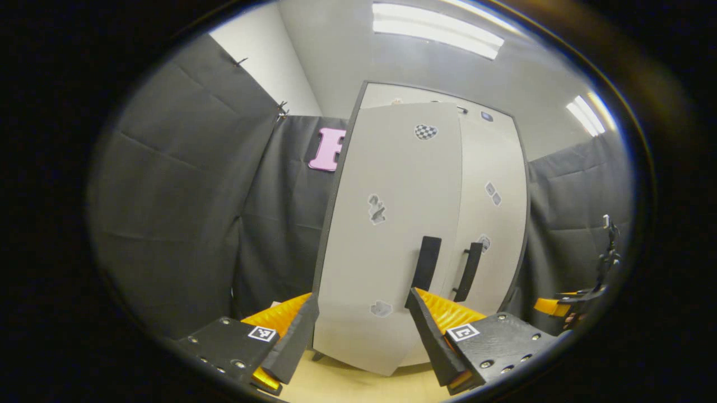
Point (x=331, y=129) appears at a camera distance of 115 cm.
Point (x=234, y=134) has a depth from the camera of 80 cm.
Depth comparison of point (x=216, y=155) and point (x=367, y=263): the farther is point (x=216, y=155).
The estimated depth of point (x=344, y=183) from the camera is 41 cm.
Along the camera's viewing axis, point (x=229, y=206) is 84 cm out.
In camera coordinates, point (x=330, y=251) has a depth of 38 cm.
